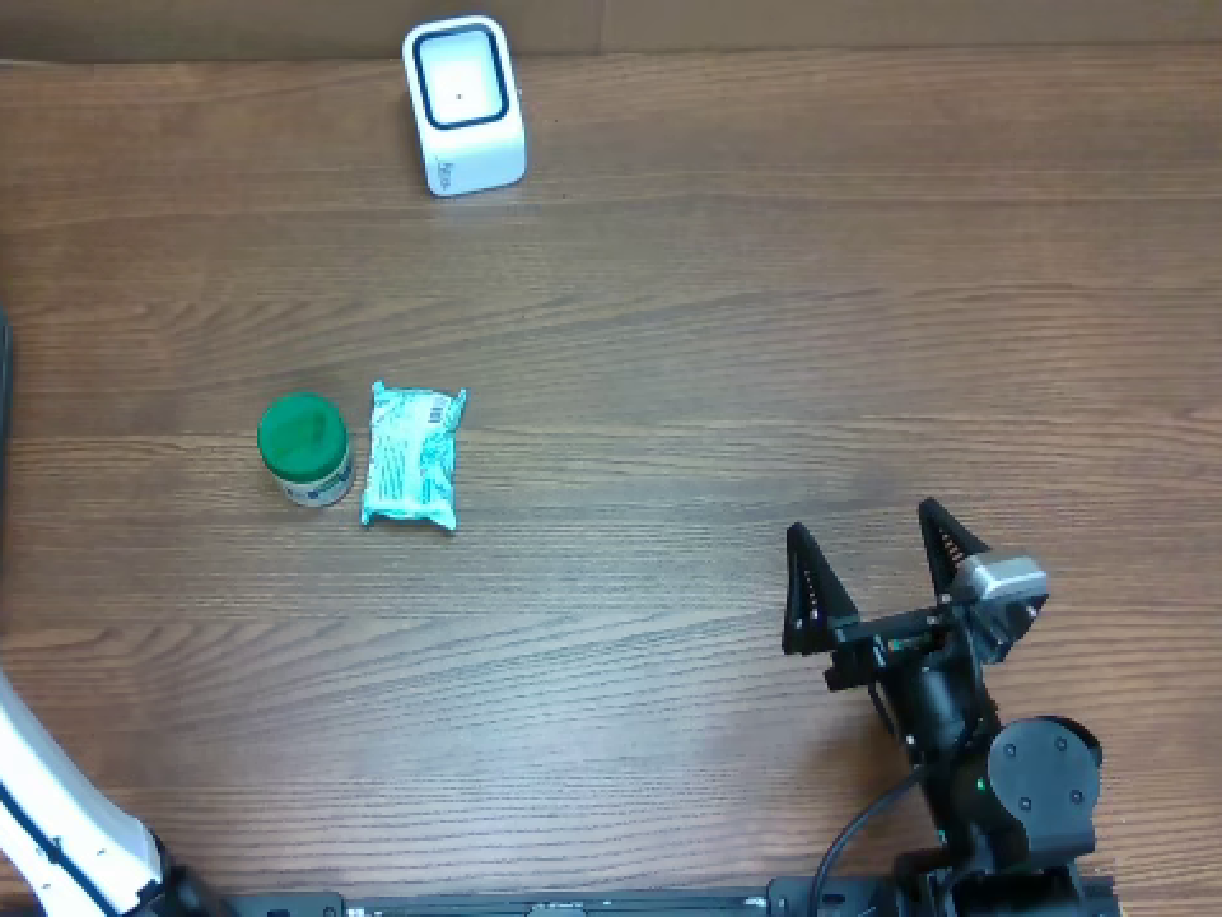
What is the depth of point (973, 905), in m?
0.64
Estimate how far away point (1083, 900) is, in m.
0.63
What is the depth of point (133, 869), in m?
0.66
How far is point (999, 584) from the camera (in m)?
0.71
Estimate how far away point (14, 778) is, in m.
0.61
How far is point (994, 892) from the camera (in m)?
0.64
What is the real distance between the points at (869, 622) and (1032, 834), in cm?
14.5
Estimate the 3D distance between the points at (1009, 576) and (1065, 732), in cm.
13.3
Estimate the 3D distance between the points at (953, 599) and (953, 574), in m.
0.02
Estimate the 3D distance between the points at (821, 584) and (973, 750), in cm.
12.6
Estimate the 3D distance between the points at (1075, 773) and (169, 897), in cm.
49.8
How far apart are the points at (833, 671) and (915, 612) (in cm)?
6.3
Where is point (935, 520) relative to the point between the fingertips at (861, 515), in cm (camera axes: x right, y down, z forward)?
4.9, 0.4, 0.5
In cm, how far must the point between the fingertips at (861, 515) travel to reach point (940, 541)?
5.8
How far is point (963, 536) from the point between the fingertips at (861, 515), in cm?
6.3
